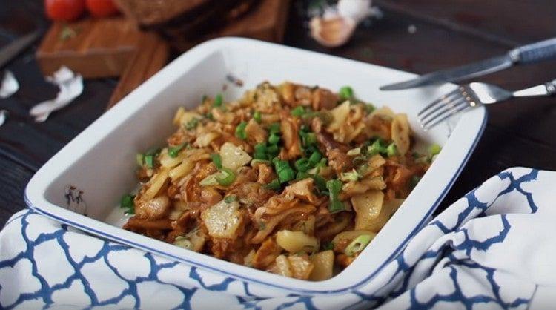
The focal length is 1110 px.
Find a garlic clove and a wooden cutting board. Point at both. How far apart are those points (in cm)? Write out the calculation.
Garlic clove: at (332, 30), depth: about 83.4 cm
Wooden cutting board: at (103, 52), depth: about 84.3 cm
Gap across the image: about 17.4 cm
Depth gap = 84.3 - 83.4 = 0.9 cm
Total distance = sqrt(gap across the image^2 + depth gap^2) = sqrt(17.4^2 + 0.9^2) = 17.4 cm
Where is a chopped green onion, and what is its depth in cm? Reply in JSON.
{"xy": [335, 196], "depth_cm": 62.2}
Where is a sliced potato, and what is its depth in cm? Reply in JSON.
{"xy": [296, 242], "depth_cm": 60.1}
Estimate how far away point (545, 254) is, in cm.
56.8
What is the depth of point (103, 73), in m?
0.85
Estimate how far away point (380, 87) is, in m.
0.72
